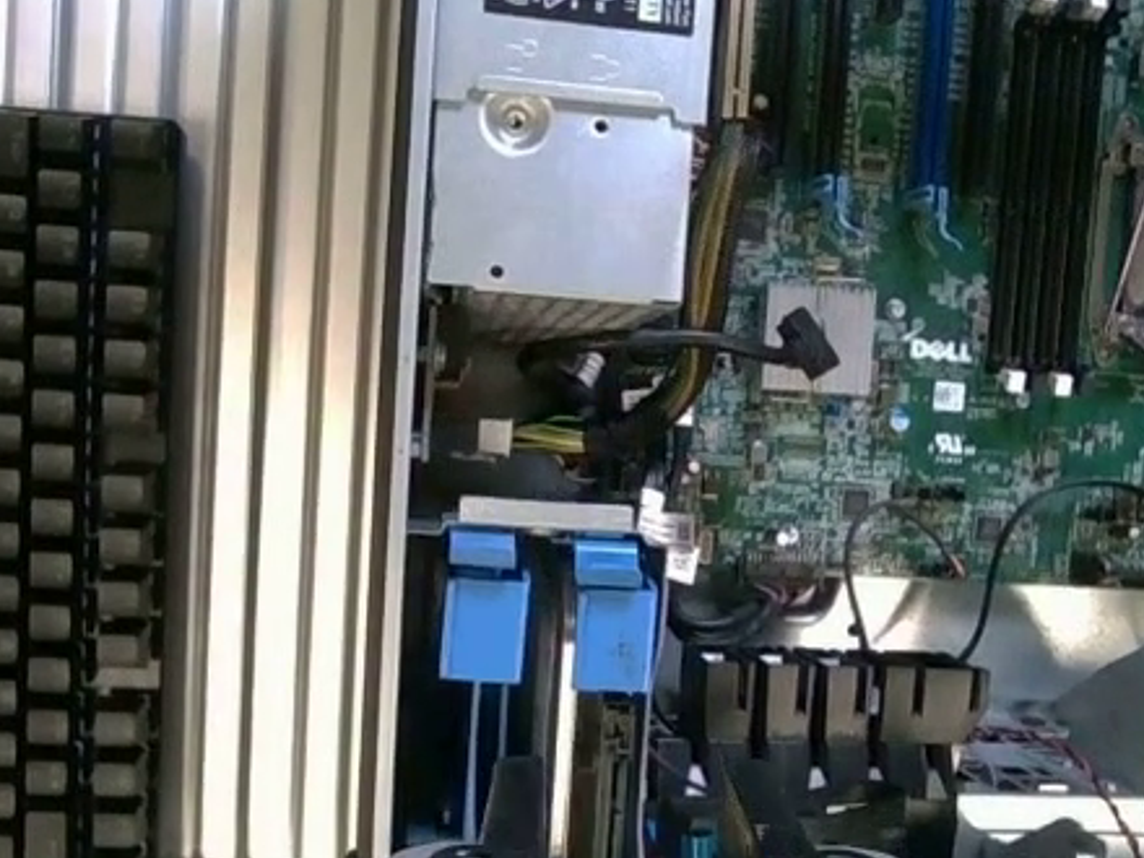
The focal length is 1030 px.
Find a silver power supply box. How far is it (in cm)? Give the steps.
Position in the image: (575, 16)
Edge pixels: (435, 94), (705, 107)
Size in pixels = sqrt((705 - 435)**2 + (107 - 94)**2) = 270 px
Physical size ~ 6.5 cm
Distance from the camera = focal length * physical size / size in pixels = 1030 * 6.5 / 270 = 24.8 cm
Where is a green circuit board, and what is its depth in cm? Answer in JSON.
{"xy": [796, 464], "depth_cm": 41.4}
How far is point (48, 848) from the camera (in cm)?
37.5
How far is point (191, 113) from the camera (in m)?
0.395
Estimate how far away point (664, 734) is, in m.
0.369
